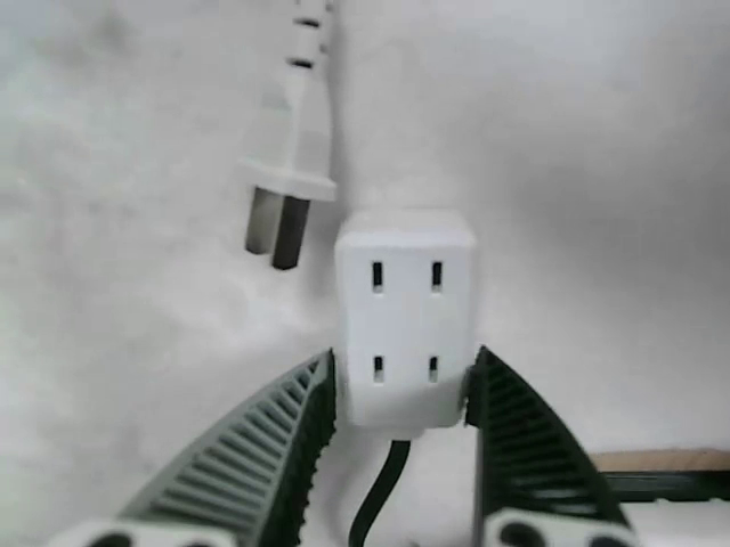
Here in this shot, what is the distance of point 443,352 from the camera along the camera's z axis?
109 mm

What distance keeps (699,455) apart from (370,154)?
0.120 meters

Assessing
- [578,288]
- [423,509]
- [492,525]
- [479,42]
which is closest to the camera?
[492,525]

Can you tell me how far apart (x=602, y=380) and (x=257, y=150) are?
0.326 ft

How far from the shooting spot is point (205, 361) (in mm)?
127

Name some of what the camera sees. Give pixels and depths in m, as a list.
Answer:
- white plastic two-socket outlet block (406,296): 0.104 m
- white two-prong plug (291,171): 0.106 m

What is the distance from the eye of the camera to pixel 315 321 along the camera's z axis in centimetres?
12.2

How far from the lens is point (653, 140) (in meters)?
0.104

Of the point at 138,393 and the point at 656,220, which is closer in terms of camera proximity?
the point at 656,220

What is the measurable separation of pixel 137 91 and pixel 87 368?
0.070m

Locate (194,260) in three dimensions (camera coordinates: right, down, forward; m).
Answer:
(-0.035, -0.002, 0.115)

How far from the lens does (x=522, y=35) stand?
0.096 m

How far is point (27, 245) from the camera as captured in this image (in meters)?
0.114

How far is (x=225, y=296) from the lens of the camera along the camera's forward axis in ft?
0.391

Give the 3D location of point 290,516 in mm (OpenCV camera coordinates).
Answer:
(-11, 43, 90)

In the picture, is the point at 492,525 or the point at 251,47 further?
the point at 251,47

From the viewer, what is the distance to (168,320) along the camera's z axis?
0.401ft

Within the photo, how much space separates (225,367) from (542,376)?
7.8 centimetres
